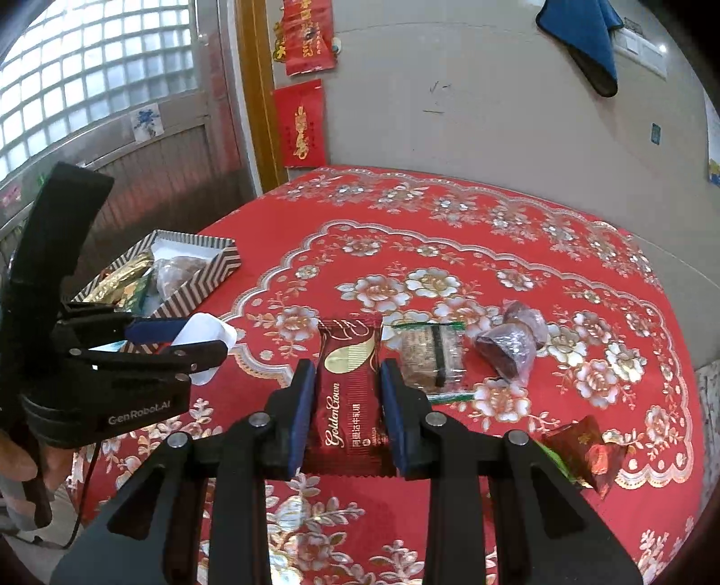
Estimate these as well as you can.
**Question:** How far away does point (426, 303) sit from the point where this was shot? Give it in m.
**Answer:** 0.271

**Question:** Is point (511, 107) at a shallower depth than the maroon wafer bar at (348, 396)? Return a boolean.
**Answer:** false

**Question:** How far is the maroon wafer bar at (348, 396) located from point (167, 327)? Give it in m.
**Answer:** 0.152

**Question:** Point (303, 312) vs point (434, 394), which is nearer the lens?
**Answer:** point (434, 394)

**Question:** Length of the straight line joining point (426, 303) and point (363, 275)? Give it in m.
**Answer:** 0.081

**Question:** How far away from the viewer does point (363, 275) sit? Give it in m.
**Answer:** 0.313

